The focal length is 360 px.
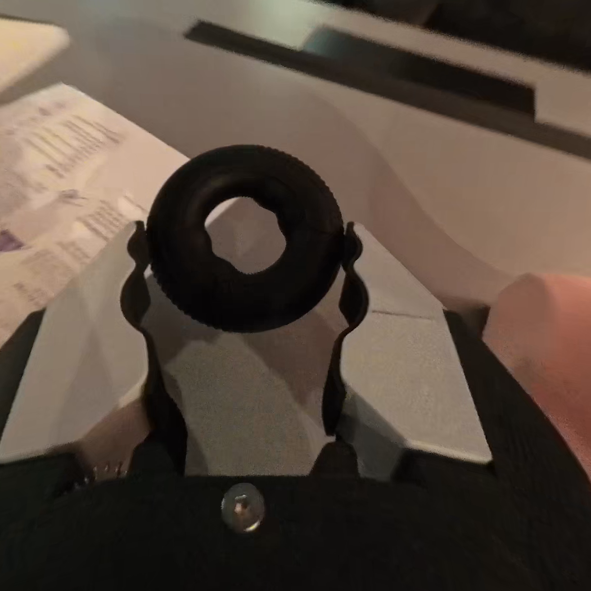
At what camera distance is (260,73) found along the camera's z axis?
1.153 ft

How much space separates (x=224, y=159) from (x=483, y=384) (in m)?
0.108

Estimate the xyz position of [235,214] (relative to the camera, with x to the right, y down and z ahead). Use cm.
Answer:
(-4.6, -6.1, 25.7)

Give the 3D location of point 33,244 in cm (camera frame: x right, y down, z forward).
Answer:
(-17.4, -3.5, 21.4)

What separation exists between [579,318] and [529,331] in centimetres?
2.0

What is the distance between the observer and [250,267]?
238mm

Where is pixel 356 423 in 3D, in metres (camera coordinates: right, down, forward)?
(0.011, 0.023, 0.074)

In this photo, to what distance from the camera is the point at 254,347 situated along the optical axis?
8.39 inches

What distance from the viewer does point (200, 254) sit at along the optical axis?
12.6cm

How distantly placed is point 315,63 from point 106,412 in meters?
0.423

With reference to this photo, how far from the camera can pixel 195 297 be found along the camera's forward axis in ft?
0.412

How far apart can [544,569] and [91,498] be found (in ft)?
0.201

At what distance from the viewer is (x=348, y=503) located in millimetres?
56

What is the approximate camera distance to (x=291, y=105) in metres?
0.334

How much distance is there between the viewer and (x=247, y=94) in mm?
331

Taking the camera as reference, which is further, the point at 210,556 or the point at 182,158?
the point at 182,158

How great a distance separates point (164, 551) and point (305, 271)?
93mm

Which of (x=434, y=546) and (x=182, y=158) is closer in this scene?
(x=434, y=546)

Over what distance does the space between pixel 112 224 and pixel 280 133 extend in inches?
6.61

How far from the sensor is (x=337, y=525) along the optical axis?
0.053 meters
